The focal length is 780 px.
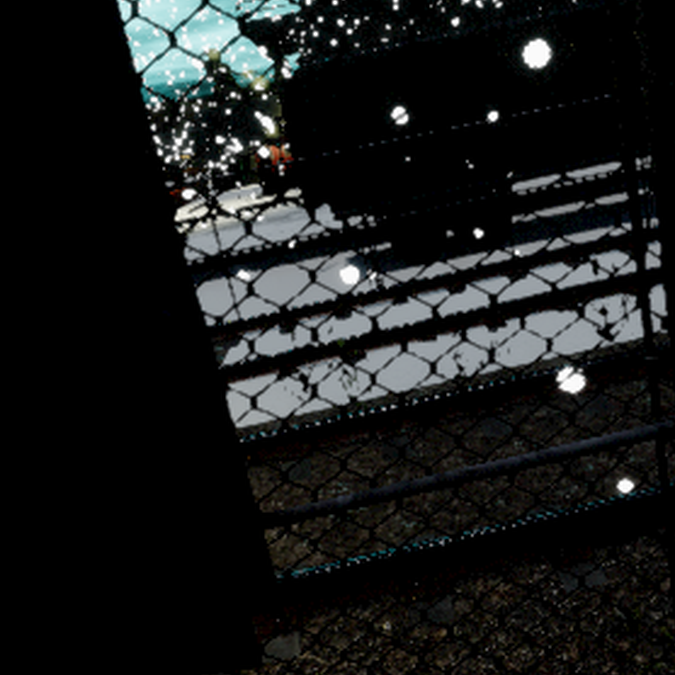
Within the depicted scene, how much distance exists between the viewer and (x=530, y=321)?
7.86 metres

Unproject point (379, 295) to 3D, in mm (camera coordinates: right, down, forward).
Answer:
(594, -541, 10140)

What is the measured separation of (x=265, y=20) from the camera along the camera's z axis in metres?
38.0

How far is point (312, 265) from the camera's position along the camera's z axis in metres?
17.4

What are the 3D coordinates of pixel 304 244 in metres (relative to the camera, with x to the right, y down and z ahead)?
(-0.68, -2.14, 18.28)

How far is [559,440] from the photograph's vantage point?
5.18m

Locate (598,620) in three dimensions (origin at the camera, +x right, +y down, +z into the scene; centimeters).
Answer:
(119, 129, 339)

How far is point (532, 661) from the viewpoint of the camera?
328 cm

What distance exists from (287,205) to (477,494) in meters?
27.8

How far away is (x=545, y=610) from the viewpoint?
11.6ft

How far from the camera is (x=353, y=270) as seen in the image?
5690mm

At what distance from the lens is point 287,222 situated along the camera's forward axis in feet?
83.5

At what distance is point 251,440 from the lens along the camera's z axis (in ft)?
19.5
